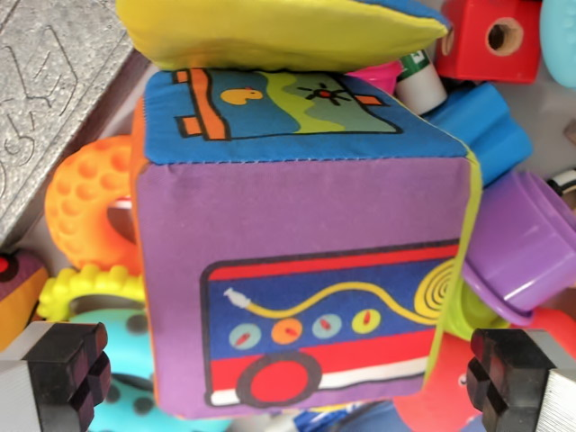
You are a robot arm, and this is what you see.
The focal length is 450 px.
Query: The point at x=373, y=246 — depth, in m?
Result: The camera is 0.107m from the point at x=373, y=246.
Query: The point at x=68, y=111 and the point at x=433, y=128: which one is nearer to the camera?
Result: The point at x=433, y=128, it seems.
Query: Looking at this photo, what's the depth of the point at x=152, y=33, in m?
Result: I'd estimate 0.110m.
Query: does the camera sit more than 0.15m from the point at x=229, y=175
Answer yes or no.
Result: no
